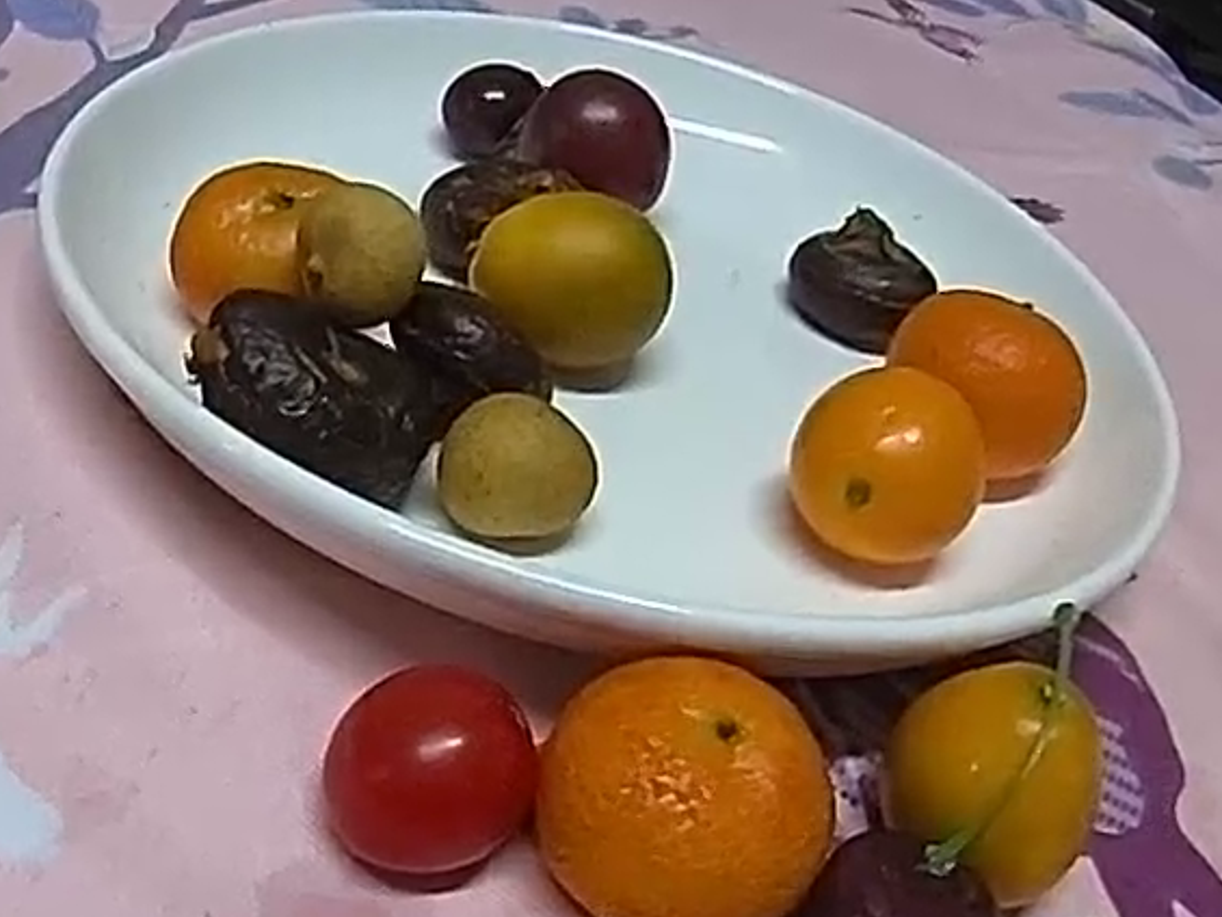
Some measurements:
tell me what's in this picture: a shallow dish holding a mix of small round fruits and some dark brown pieces, with a few more round fruits sitting in front of it.
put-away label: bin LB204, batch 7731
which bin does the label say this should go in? bin LB204
Judging by the image, how wide do you think the red tomato at (427, 771) is? A rough figure will do. Approximately 0.03 m
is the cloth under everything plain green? no, the cloth is pink with a printed pattern on it.
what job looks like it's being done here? it looks like small produce is being picked up and moved onto or off a plate.
